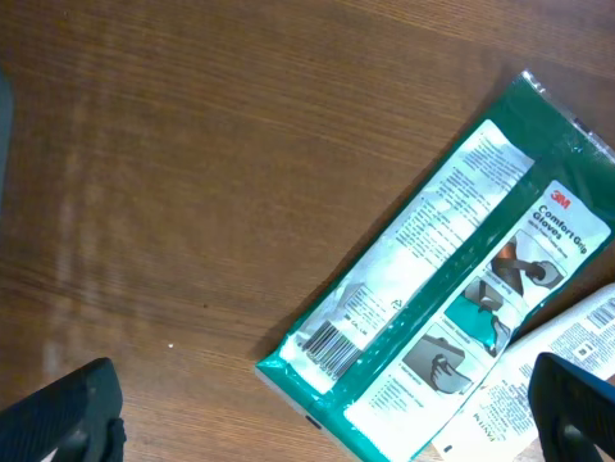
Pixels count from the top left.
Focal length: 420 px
Q1. What is the direct line distance between pixel (445, 333) and pixel (301, 225) in inches?
A1. ~5.4 inches

Q2. How far away does pixel (149, 141) sit from the point where this was shot in inches?
A2. ~12.8 inches

Q3. How far does pixel (358, 76) lie from the point of view of this shot in inches?
A3. ~12.7 inches

